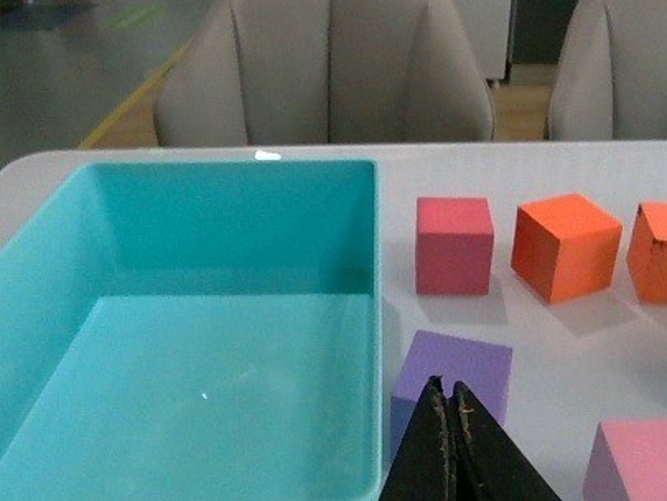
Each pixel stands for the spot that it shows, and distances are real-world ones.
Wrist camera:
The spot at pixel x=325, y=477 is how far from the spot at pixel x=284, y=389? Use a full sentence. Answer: A straight line from the spot at pixel x=284, y=389 to the spot at pixel x=325, y=477 would be 8 centimetres long.
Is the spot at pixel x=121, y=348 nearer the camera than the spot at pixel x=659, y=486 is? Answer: No.
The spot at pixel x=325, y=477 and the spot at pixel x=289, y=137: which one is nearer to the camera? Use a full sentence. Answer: Between the spot at pixel x=325, y=477 and the spot at pixel x=289, y=137, the lens is nearest to the spot at pixel x=325, y=477.
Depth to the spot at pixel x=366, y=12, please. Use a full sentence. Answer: Relative to the camera, the spot at pixel x=366, y=12 sits at a depth of 91 centimetres.
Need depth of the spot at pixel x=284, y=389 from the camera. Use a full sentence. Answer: Along the camera's viewing axis, the spot at pixel x=284, y=389 is 45 centimetres out.
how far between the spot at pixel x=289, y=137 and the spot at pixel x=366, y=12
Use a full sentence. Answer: Taking depth into account, the spot at pixel x=289, y=137 and the spot at pixel x=366, y=12 are 21 centimetres apart.
